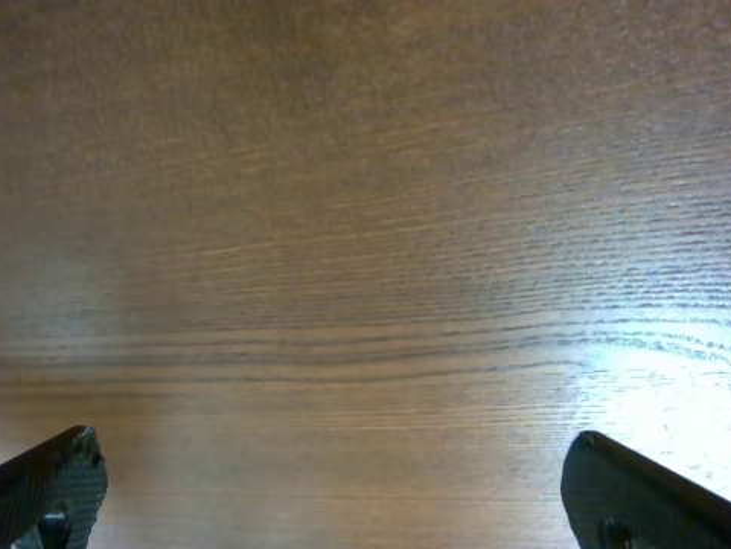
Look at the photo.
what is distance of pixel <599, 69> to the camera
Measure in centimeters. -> Around 16.4cm.
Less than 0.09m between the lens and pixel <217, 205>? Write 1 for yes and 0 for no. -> 0
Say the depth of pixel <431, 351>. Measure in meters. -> 0.214m.
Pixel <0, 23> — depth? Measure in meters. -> It's about 0.181m away.
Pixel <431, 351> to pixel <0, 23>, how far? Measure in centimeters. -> That's roughly 21.7cm.
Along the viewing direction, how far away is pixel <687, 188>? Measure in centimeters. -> It's 17.5cm away.
